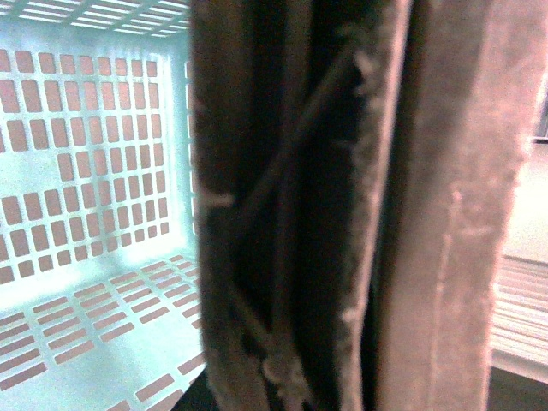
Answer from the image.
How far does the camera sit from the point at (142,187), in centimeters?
Depth: 31.8 centimeters.
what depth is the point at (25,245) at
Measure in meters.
It's about 0.265 meters away.
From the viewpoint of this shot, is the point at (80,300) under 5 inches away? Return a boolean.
False
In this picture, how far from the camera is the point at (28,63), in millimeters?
It's 238 millimeters away.
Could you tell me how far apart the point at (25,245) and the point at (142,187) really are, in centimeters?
Somewhere around 10.2 centimeters.
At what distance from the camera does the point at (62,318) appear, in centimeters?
That's 26.5 centimeters.
